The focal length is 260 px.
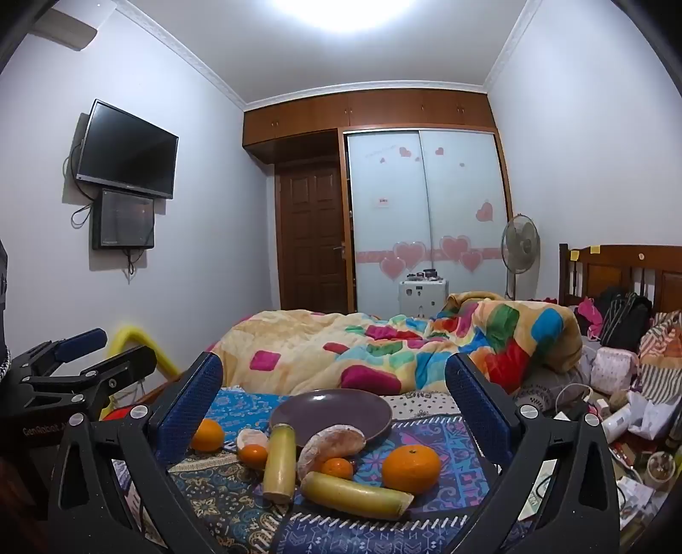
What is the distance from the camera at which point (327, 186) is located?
287.2cm

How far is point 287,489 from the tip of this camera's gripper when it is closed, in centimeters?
19.9

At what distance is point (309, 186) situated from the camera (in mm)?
2915

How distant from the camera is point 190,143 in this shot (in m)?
1.566

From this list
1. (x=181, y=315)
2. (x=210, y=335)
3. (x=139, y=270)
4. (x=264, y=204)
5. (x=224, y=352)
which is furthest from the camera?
(x=264, y=204)

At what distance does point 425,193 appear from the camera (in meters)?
2.108

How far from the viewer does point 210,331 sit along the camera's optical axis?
1864 millimetres

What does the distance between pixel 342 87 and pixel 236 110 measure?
3.579 ft

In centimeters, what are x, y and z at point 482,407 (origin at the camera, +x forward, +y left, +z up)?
(7.5, -5.2, -4.4)

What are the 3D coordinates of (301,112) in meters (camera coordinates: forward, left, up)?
(2.206, 0.318, 1.688)

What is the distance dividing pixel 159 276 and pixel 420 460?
1634 millimetres

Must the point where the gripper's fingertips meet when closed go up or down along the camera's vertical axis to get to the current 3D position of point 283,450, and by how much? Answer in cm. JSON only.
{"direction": "down", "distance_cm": 15.9}

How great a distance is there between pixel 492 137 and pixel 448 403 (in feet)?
8.366

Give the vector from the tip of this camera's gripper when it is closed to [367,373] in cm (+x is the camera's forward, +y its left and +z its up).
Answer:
(49.2, -8.2, -18.8)

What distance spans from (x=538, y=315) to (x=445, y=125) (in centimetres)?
213.8

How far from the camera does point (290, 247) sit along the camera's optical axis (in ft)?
9.922

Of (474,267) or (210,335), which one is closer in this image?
(210,335)

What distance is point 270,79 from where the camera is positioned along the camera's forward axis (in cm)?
188.1

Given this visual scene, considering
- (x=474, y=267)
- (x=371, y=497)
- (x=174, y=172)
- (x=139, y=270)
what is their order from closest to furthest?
(x=371, y=497)
(x=139, y=270)
(x=174, y=172)
(x=474, y=267)

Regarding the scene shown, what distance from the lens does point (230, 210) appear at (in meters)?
2.222

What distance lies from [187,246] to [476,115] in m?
2.774

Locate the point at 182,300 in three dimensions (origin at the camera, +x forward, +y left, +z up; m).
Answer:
(1.563, 1.013, -0.119)

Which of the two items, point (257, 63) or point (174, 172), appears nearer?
point (174, 172)

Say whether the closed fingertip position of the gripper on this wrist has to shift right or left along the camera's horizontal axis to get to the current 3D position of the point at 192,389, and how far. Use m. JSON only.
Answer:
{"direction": "left", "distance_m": 0.053}

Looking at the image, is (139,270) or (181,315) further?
(181,315)

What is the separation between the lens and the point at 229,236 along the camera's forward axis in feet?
7.227

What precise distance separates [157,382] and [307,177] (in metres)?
2.590
